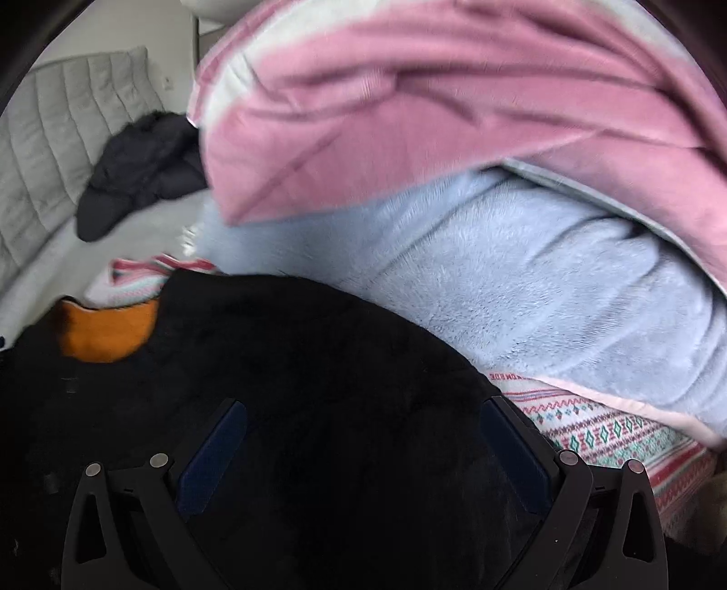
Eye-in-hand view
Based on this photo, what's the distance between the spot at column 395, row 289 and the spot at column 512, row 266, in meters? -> Close to 0.069 meters.
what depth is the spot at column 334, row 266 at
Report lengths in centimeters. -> 16.0 centimeters or so.
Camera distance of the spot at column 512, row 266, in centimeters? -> 14.1 centimeters or so.
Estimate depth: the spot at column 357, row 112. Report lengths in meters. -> Around 0.105 meters.
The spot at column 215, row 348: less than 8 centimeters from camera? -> No.
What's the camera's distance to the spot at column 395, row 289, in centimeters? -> It's roughly 15.8 centimeters from the lens.
